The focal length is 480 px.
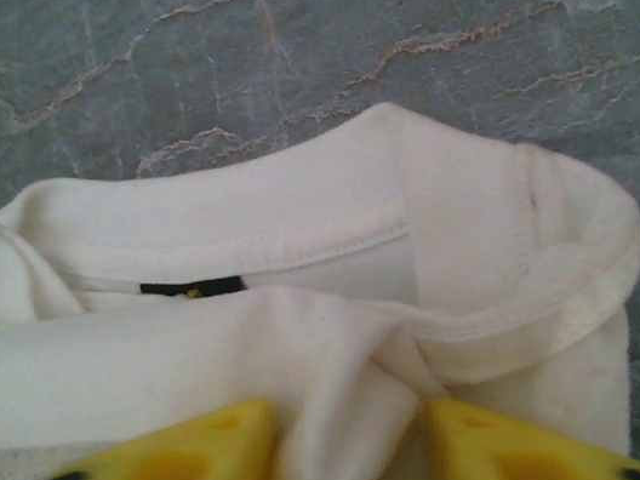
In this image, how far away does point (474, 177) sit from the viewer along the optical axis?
0.099 meters

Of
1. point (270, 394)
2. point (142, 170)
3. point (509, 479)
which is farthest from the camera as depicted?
point (142, 170)

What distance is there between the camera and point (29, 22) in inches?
6.91

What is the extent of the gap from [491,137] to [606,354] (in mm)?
50

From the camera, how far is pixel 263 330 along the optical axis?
97mm

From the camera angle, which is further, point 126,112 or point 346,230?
point 126,112

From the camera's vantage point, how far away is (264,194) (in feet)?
0.407

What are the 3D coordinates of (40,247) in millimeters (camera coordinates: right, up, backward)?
(-86, -2, -151)

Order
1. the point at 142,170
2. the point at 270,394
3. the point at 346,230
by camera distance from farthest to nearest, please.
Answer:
the point at 142,170 → the point at 346,230 → the point at 270,394

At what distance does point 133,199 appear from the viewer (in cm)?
14.3

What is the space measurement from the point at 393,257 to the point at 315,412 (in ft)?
0.134

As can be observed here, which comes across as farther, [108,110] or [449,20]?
[108,110]

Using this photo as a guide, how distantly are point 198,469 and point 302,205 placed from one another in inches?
2.59

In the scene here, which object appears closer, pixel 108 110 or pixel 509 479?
pixel 509 479

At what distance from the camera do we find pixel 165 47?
146 mm

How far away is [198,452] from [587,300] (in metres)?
0.072

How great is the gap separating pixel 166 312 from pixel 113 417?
0.023 metres

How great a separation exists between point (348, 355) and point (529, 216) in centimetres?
4.6

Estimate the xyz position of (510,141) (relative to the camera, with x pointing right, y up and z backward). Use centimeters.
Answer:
(4.2, 2.2, -10.1)

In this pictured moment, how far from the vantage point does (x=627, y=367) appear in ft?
0.290

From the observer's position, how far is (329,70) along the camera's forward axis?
12.1 cm

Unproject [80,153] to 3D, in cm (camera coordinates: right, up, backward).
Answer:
(-8.0, 2.9, -16.3)

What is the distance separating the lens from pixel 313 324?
9.4 cm
